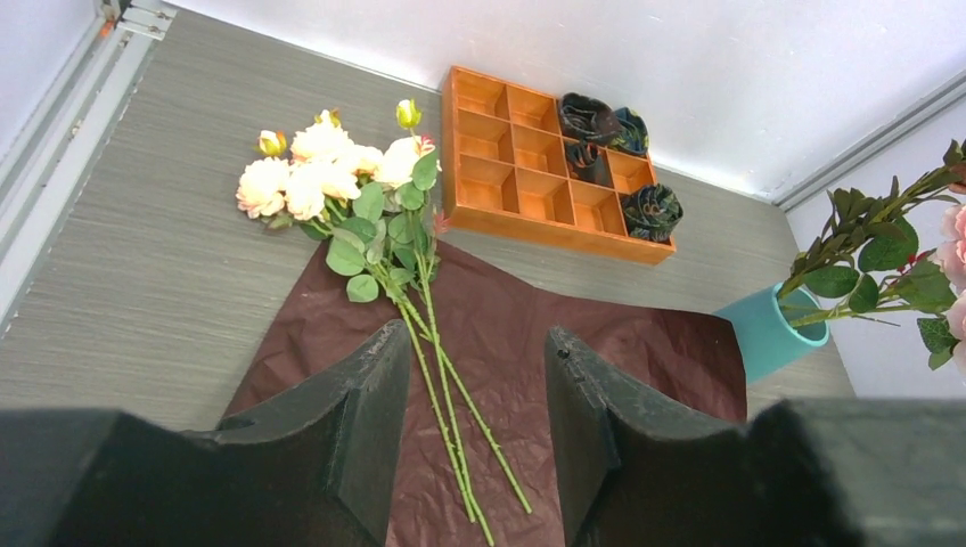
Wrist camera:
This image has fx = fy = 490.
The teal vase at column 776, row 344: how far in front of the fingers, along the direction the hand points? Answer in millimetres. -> 175
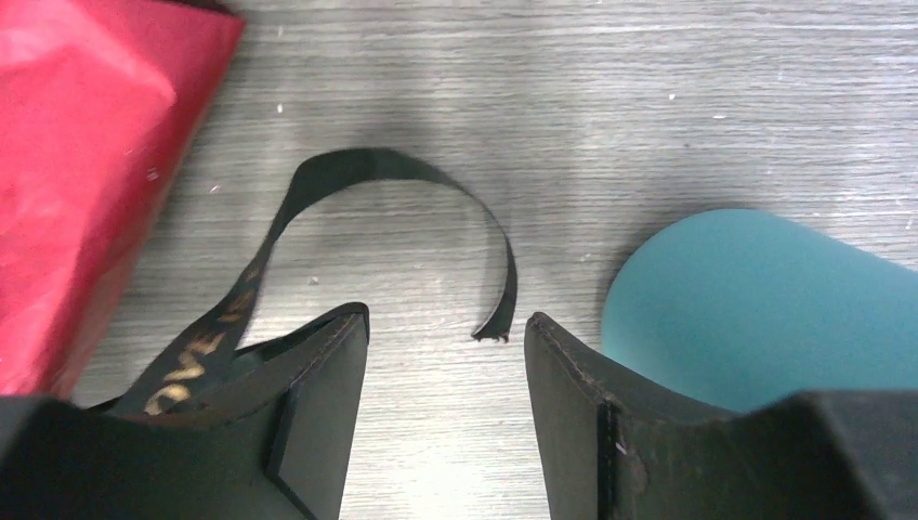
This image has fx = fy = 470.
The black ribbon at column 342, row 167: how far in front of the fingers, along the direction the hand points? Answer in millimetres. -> 69
